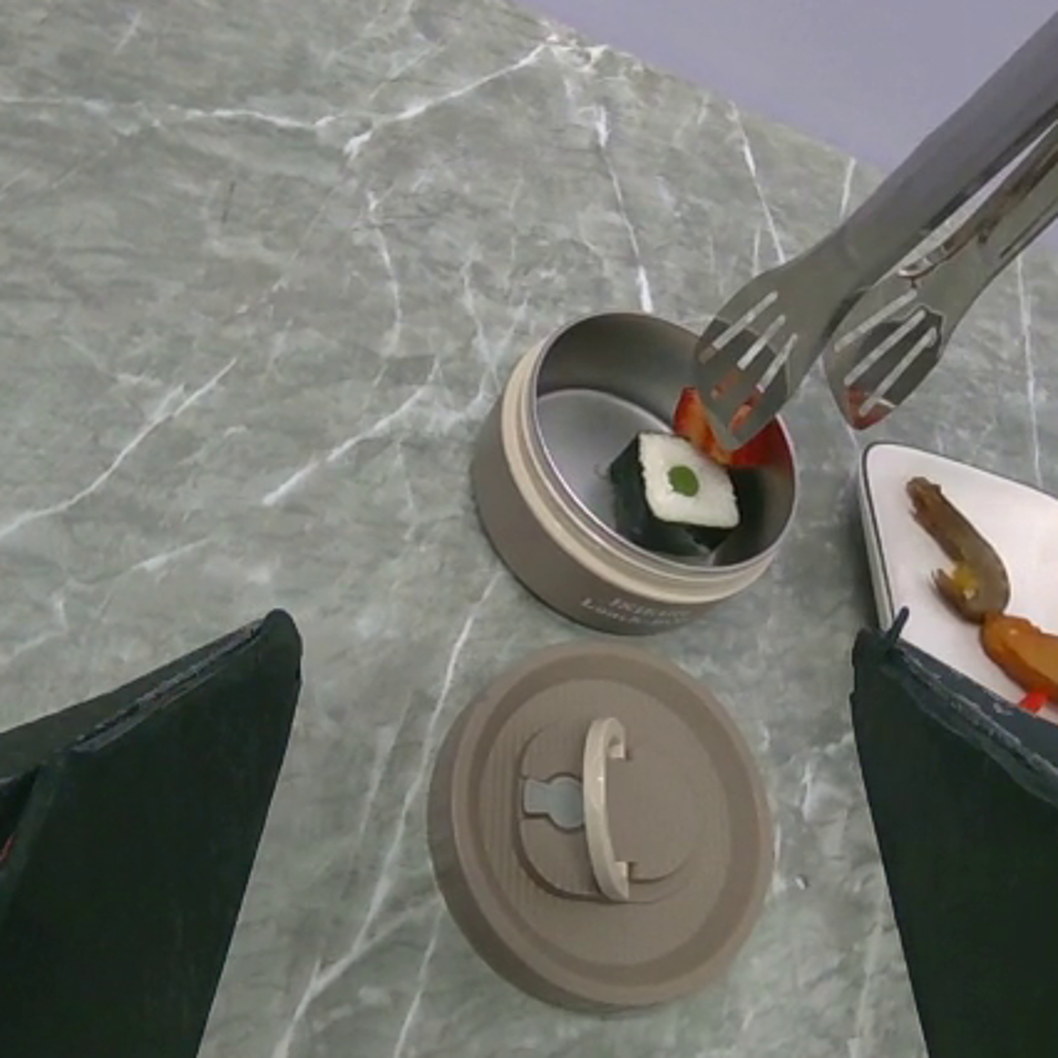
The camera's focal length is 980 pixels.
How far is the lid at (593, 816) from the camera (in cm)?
29.9
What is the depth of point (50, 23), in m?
0.370
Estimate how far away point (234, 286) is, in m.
0.355
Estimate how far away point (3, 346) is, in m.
0.304
